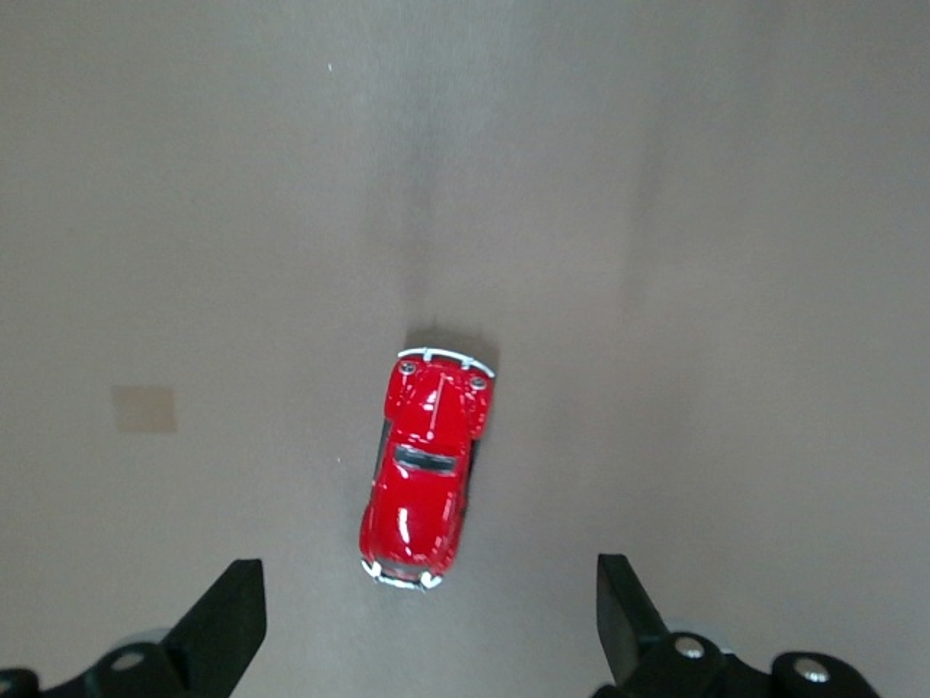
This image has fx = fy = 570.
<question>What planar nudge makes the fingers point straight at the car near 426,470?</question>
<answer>Move the gripper 0.8 centimeters to the left and 0.7 centimeters up.</answer>
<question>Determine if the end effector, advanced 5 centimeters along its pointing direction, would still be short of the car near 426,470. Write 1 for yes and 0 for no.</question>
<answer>1</answer>
